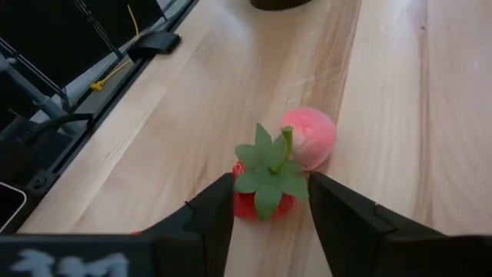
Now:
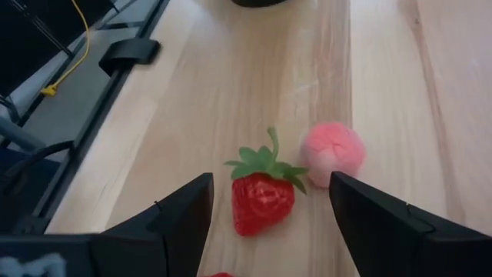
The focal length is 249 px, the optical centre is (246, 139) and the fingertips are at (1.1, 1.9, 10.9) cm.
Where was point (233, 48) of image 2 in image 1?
[243, 44]
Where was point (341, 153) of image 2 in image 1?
[309, 133]
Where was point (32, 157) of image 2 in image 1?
[56, 119]
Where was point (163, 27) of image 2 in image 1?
[186, 24]
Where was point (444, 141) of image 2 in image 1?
[427, 137]
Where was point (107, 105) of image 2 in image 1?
[126, 87]
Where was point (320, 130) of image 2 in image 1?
[296, 114]
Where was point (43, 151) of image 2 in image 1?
[65, 117]
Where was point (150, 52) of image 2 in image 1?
[170, 44]
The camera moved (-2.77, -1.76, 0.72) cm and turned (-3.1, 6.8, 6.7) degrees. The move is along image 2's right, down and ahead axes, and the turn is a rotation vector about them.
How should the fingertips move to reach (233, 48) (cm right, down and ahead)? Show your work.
Same point in image 1: (243, 44)
Lens distortion: small
Without the rotation = (243, 44) rotated by (3.1, -6.8, -6.7) degrees = (201, 30)
Disparity in x = 201 - 233 = -32 px
Pixels from centre = 201 - 246 = -45 px
Depth = (focal length × move right - pixels from centre × move ahead) / disparity = (249 × (-2.77) - (-45) × 0.72) / (-32) = (-689.73 - (-32.4)) / (-32) = -657.33 / (-32) = 20.5 cm
Right of the camera = (x - centre x) × depth / focal length = (233 - 246) × 20.5 / 249 = -1.1 cm
Down from the camera = (y - centre y) × depth / focal length = (48 - 139) × 20.5 / 249 = -7.5 cm
From the fingertips = (right, down, depth) - fingertips = (-1.1, -7.5, 20.5) - (1.1, 1.9, 10.9) = (-2.2, -9.4, 9.6) cm
Between the fingers? no
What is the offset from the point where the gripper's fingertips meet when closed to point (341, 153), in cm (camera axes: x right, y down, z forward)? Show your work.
Same point in image 1: (309, 133)
Lens distortion: small
Without the rotation = (309, 133) rotated by (3.1, -6.8, -6.7) degrees = (277, 114)
Disparity in x = 277 - 341 = -64 px
Pixels from centre = 277 - 246 = 31 px
Depth = (focal length × move right - pixels from centre × move ahead) / disparity = (249 × (-2.77) - 31 × 0.72) / (-64) = (-689.73 - 22.32) / (-64) = -712.05 / (-64) = 11.1 cm
Right of the camera = (x - centre x) × depth / focal length = (341 - 246) × 11.1 / 249 = 4.2 cm
Down from the camera = (y - centre y) × depth / focal length = (153 - 139) × 11.1 / 249 = 0.6 cm
From the fingertips = (right, down, depth) - fingertips = (4.2, 0.6, 11.1) - (1.1, 1.9, 10.9) = (3.1, -1.3, 0.2) cm
Between the fingers? maybe
